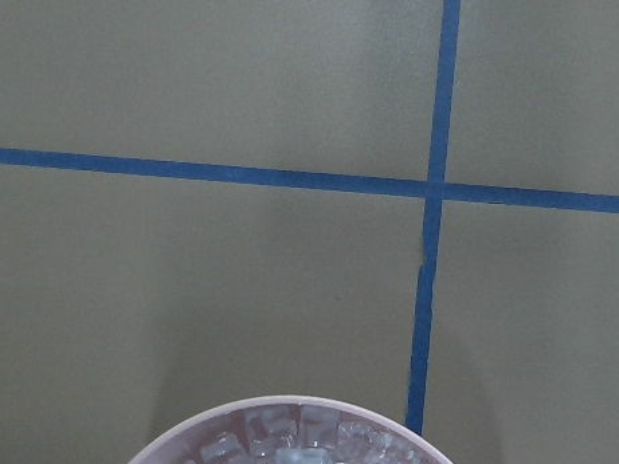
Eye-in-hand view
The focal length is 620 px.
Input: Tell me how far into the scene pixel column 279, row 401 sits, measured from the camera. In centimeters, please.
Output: 26.8
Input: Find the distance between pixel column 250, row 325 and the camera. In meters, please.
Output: 0.372
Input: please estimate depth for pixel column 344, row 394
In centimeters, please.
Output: 36.1
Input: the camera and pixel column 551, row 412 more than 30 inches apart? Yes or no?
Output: no
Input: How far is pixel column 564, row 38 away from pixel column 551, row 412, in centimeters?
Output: 21.9
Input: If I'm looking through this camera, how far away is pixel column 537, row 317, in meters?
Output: 0.352
